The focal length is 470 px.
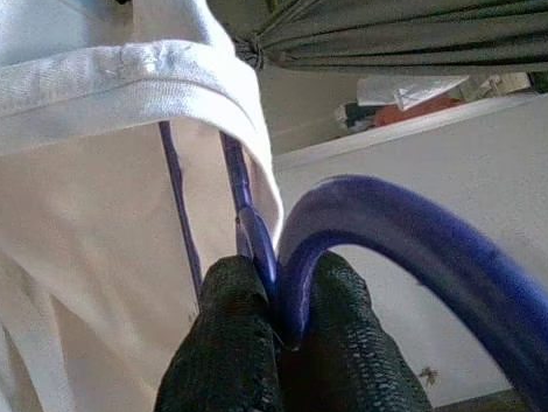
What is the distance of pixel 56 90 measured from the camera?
110mm

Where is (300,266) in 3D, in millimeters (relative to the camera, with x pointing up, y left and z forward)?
(-9, -4, 68)

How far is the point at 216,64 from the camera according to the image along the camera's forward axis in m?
0.10

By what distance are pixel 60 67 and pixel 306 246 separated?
81 mm

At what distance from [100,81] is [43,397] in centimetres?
16.2

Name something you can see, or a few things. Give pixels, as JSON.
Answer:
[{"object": "purple hanger", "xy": [411, 252]}]

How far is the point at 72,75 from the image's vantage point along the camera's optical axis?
0.353 feet

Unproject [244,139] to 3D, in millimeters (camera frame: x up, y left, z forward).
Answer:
(15, 7, 104)

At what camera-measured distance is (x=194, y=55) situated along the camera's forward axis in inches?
4.05

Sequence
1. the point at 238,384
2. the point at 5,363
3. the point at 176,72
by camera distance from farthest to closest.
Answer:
1. the point at 5,363
2. the point at 176,72
3. the point at 238,384

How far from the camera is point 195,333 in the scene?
0.07 meters

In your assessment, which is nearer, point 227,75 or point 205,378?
point 205,378

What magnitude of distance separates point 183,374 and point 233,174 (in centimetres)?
5.6

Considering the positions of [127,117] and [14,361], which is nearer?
[127,117]

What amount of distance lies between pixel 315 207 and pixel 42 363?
19.4 cm

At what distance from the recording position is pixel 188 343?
2.66 inches

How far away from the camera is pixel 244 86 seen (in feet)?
0.35

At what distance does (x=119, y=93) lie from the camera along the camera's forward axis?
104 millimetres
